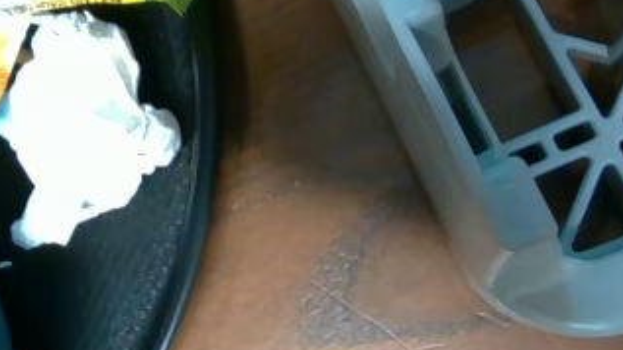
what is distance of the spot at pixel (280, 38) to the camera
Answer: 22.9 centimetres
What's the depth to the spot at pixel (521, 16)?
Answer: 20.7 centimetres
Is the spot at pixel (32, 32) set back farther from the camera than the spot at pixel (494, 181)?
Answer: Yes
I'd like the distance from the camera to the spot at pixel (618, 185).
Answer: 19.2 centimetres
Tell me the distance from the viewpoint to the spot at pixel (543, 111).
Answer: 20.9 centimetres
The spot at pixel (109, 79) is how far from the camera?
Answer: 20.7 centimetres
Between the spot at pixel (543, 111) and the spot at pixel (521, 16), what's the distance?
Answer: 2.9 centimetres
